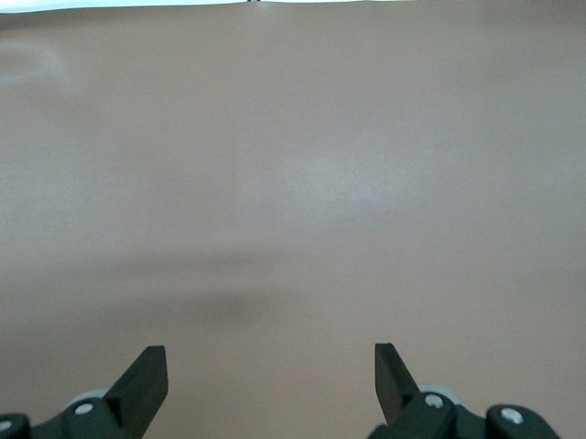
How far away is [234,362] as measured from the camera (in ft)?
1.995

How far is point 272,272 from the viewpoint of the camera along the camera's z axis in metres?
0.605

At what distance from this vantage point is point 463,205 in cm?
60.6

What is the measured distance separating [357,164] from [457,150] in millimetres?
173

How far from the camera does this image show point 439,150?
23.75 inches

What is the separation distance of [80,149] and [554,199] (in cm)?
81.7

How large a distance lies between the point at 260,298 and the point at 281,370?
5.16 inches

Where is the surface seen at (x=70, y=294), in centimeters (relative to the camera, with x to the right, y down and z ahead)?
(-38.4, 12.5, 60.1)

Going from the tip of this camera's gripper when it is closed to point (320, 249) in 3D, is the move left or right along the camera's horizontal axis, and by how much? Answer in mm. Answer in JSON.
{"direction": "right", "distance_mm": 53}

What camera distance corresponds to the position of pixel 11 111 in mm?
594

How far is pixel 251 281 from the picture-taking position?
0.605m

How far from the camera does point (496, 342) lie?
2.008ft

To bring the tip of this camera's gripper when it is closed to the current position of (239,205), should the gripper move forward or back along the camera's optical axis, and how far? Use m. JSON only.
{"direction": "forward", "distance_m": 0.438}

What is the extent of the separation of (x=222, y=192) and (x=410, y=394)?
0.524 m

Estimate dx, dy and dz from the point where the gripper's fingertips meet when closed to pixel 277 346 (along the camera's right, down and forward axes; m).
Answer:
(-0.019, 0.156, 0.444)

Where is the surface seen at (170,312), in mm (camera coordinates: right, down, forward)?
(-213, 157, 605)

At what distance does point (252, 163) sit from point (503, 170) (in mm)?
430

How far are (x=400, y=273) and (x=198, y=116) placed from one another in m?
0.435

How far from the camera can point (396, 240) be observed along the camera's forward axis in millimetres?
606

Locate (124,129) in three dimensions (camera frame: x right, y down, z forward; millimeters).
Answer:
(-290, -155, 596)

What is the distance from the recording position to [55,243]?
599mm

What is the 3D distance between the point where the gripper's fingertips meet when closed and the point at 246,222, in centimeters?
44.8
